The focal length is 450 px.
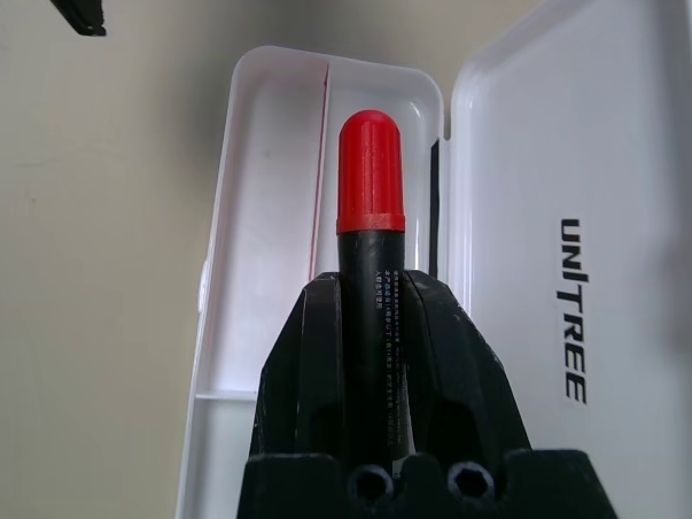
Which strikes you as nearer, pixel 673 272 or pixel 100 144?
pixel 673 272

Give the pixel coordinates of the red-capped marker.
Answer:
(370, 183)

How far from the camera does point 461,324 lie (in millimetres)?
92

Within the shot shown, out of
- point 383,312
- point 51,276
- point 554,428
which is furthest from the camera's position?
point 51,276

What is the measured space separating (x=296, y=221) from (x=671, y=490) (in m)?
0.134

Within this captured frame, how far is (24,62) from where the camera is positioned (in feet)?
0.562

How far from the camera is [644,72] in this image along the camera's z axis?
0.396ft

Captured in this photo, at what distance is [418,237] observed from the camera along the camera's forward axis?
180 mm

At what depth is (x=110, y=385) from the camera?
0.154 m

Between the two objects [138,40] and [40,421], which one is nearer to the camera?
[40,421]

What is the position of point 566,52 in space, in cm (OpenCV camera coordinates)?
(7.1, -6.7, 14.6)

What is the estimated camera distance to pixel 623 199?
12.1 centimetres

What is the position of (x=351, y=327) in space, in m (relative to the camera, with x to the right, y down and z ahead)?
(0.001, 0.016, 0.107)

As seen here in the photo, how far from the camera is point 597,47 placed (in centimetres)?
13.6

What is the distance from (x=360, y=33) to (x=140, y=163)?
11.0cm

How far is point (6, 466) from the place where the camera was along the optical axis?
14.4cm

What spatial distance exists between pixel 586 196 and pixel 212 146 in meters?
0.134

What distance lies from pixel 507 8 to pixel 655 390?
0.187 meters
